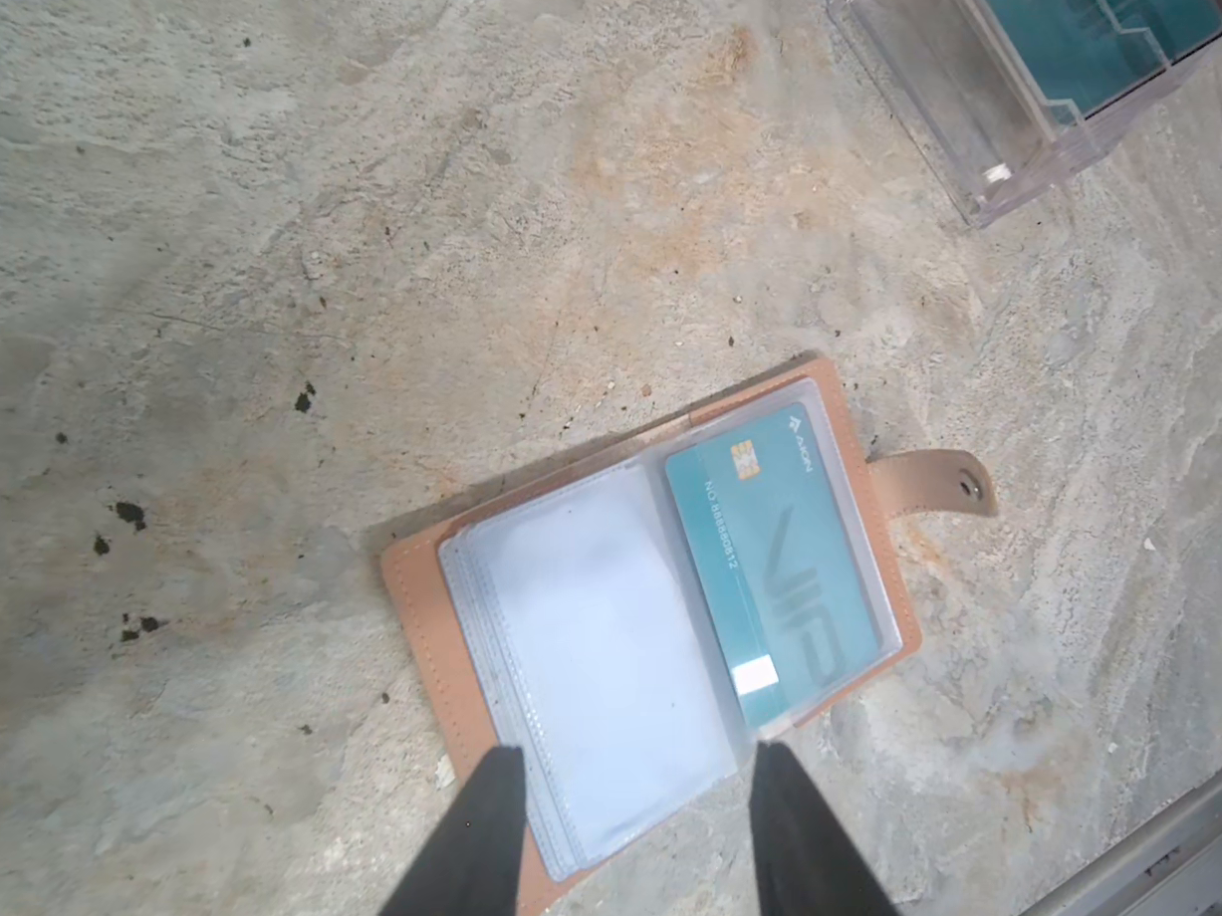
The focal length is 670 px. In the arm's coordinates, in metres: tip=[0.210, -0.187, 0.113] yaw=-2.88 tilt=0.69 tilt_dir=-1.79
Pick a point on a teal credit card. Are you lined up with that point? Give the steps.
Teal credit card: at (755, 500)
Spot straight below the gripper: (498, 634)
Error right in the picture ≈ 0.080 m
Error up in the picture ≈ 0.035 m
Picture right, in the arm's axes = (cos(yaw), sin(yaw)) = (cos(-2.88), sin(-2.88)) = (-0.966, -0.259)
Picture up, in the arm's axes = (-sin(yaw), cos(yaw)) = (0.259, -0.966)
Move = error right * picture right + error up * picture up = 0.080 * (-0.966, -0.259) + 0.035 * (0.259, -0.966) = (-0.068, -0.055) m
Target = tip + move = (0.210, -0.187) + (-0.068, -0.055) = (0.142, -0.242) m
Length of the move = sqrt((-0.068)^2 + (-0.055)^2) = 0.087 m
Lined up (within 0.02 m)? 0.087 >= 0.02, so no
